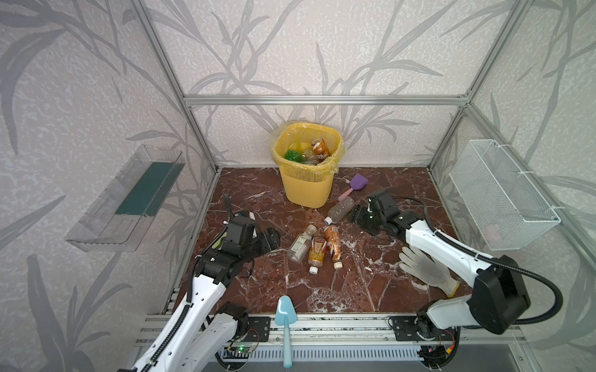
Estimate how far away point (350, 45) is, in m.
0.834
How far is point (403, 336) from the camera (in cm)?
73.4
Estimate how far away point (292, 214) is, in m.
1.053
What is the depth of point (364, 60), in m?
0.875
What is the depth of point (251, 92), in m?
0.965
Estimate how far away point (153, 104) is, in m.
0.826
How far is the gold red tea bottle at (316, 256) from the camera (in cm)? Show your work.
Real size ≈ 14.5 cm
Endpoints: (313, 275), (319, 236)
Size in pixels = √((319 − 313)² + (275 − 236)²) = 39 px
Focal length ≈ 230 px
Depth = focal length × real size ÷ size in pixels = 230 × 14.5 ÷ 39 = 85.5 cm
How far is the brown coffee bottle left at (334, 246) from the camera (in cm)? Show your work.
Real size ≈ 16.9 cm
Endpoints: (330, 224), (337, 269)
Size in pixels = √((337 − 330)² + (269 − 224)²) = 46 px
Depth = focal length × real size ÷ size in pixels = 230 × 16.9 ÷ 46 = 84.5 cm
